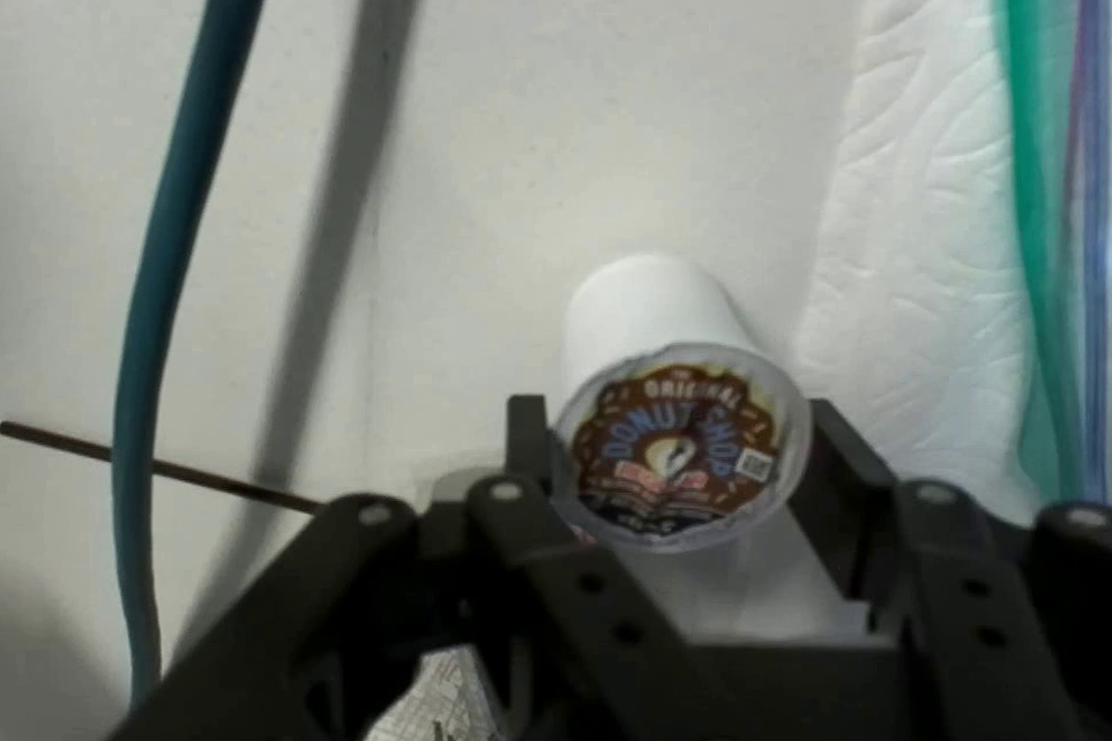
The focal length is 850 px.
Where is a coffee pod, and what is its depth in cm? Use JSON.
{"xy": [683, 429], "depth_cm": 15.1}
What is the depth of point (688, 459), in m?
0.15
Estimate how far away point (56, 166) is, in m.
0.18
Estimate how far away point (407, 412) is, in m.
0.22
